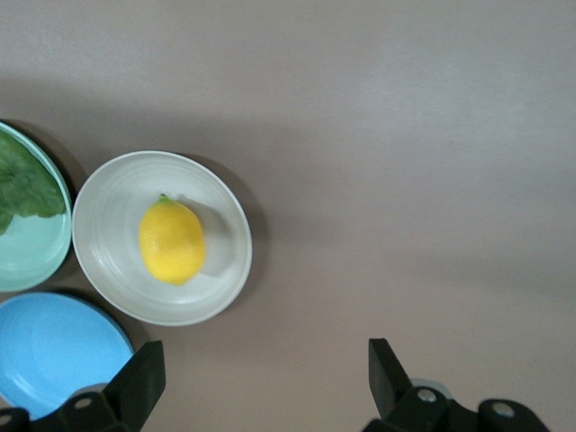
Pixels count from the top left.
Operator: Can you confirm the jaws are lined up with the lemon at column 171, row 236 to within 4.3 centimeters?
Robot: no
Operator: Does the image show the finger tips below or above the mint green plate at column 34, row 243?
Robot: below
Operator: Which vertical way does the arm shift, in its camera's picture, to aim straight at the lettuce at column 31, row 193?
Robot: up
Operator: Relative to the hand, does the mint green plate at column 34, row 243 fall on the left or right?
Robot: left
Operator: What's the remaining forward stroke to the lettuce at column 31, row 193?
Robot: ~21.1 centimeters
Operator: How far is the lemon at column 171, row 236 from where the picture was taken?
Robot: ~32.3 centimeters
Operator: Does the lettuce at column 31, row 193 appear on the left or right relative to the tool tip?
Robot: left
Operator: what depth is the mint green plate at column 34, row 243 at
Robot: ~38.7 centimeters
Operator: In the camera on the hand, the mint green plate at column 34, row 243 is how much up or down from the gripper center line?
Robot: 0.5 centimeters up
